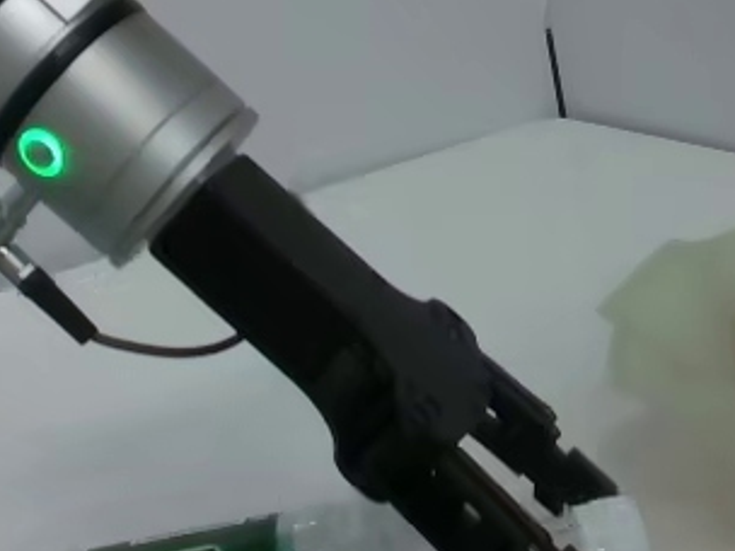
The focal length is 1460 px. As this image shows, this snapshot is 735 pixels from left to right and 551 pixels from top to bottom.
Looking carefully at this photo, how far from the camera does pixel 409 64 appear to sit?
0.94m

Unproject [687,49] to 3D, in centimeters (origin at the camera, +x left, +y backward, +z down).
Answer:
(-18.4, -83.5, -13.0)

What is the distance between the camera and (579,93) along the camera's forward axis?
96.0cm

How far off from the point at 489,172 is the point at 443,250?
5.51 inches

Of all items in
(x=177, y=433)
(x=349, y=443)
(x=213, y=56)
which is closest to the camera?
(x=349, y=443)

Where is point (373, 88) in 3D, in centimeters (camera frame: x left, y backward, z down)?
(-0.4, -93.4, -12.0)

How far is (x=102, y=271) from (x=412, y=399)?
535mm

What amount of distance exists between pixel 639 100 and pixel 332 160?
0.20 m

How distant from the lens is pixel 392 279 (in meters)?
0.74

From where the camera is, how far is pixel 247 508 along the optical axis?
1.759 ft

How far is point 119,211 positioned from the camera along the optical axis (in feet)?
1.17

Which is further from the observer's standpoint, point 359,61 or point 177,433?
point 359,61

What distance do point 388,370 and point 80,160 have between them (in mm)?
90

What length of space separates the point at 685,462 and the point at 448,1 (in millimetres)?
502

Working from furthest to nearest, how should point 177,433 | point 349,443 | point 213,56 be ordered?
point 213,56, point 177,433, point 349,443

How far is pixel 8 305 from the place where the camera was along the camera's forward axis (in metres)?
0.83

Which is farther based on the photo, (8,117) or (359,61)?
(359,61)

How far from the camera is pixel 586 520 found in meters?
0.40

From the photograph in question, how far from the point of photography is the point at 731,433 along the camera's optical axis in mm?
467

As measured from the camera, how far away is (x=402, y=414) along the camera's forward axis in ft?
1.13

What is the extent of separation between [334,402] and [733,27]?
509 millimetres

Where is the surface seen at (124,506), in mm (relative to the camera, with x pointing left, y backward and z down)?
(91, -559, 86)
